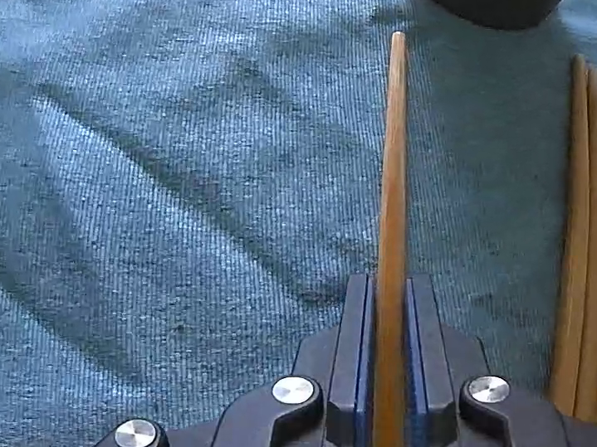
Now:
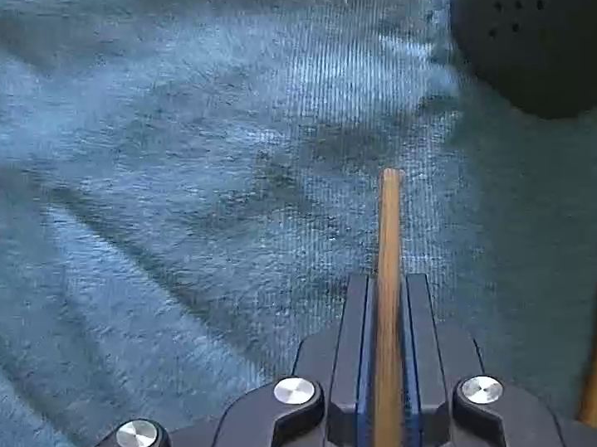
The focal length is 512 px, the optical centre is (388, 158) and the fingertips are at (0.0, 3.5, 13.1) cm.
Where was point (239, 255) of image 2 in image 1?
[210, 132]
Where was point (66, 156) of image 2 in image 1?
[53, 58]
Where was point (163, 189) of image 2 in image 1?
[141, 82]
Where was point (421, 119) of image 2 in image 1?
[374, 27]
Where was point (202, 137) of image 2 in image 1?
[177, 42]
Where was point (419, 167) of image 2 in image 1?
[375, 65]
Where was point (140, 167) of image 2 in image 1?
[121, 67]
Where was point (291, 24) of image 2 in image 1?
out of view
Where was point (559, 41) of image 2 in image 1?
out of view
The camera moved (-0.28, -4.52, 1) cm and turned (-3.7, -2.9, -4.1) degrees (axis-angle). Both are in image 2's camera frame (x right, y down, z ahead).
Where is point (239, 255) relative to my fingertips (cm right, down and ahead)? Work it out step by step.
Same point in image 1: (210, 132)
Lens distortion: small
With the camera's turn undone = (210, 132) rotated by (3.7, 2.9, 4.1) degrees = (241, 88)
Parallax in y = 88 − 255 = -167 px
Pixels from centre = 88 − 158 = -70 px
Depth = (focal length × move down − pixels from centre × move ahead) / parallax = (512 × (-4.52) − (-70) × 1) / (-167) = (-2314.24 − (-70)) / (-167) = -2244.24 / (-167) = 13.4 cm
Right of the camera ≈ -4.1 cm
Down from the camera ≈ 2.7 cm
From the fingertips = (right, down, depth) − fingertips = (-4.1, 2.7, 13.4) − (0.0, 3.5, 13.1) = (-4.1, -0.8, 0.3) cm
Is that point where the fingertips would close? maybe
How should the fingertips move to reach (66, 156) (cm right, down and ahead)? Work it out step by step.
Same point in image 1: (53, 58)
Lens distortion: too large to triangulate
Estimated depth ≈ 12.4 cm
Right of the camera ≈ -9.1 cm
Down from the camera ≈ 0.0 cm
From the fingertips = (right, down, depth) − fingertips = (-9.1, 0.0, 12.4) − (0.0, 3.5, 13.1) = (-9.1, -3.5, -0.7) cm
Is that point where the fingertips would close? no
